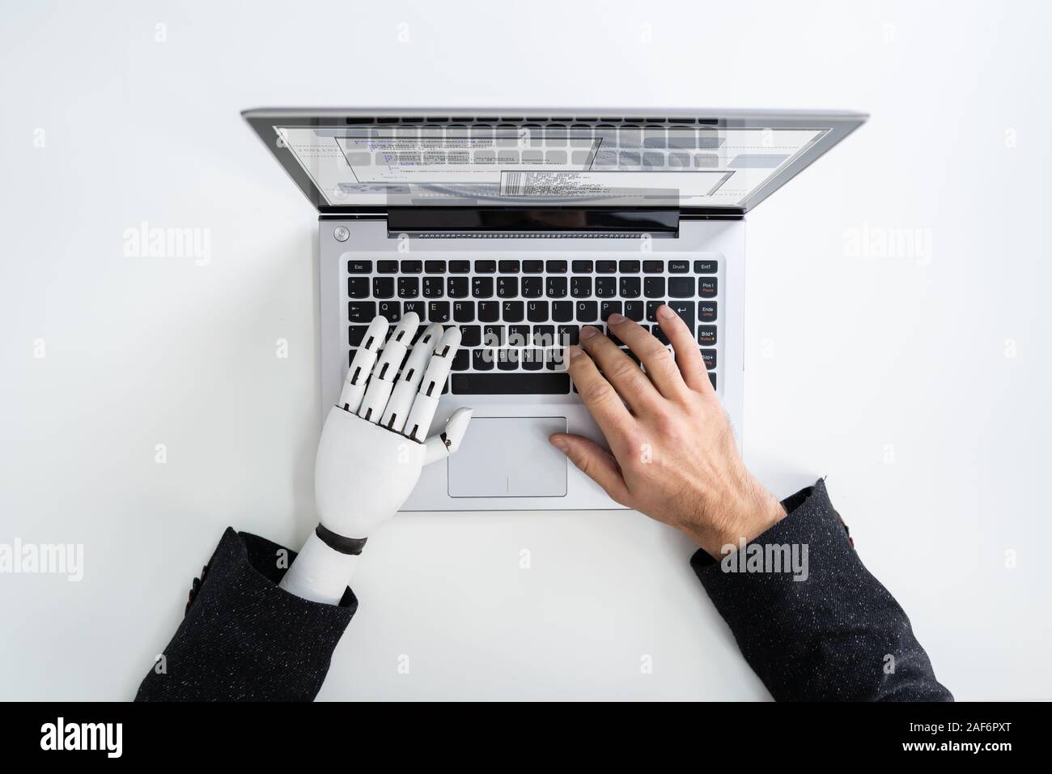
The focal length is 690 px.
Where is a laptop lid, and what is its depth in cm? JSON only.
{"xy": [545, 155], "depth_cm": 39.0}
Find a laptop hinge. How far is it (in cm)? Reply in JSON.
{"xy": [532, 221], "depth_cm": 49.4}
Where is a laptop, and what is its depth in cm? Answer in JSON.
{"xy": [532, 256], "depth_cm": 49.6}
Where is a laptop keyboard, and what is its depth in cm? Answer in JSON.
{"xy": [530, 311], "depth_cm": 49.6}
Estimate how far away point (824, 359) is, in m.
0.54
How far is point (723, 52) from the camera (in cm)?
53.2
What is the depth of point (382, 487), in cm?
48.0
